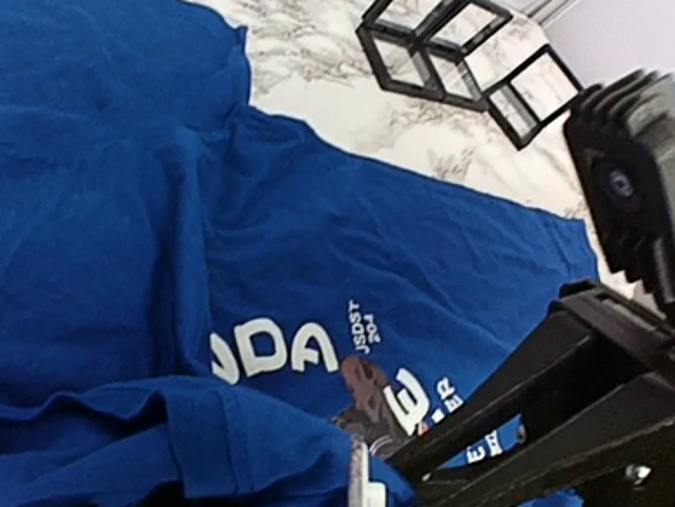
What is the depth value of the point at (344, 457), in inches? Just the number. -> 6.1
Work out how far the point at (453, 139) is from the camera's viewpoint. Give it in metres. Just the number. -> 0.491
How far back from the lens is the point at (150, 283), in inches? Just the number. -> 10.2
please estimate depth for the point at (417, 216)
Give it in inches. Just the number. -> 15.9
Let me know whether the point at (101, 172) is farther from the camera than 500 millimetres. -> no
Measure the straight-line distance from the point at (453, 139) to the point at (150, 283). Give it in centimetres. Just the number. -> 31.8
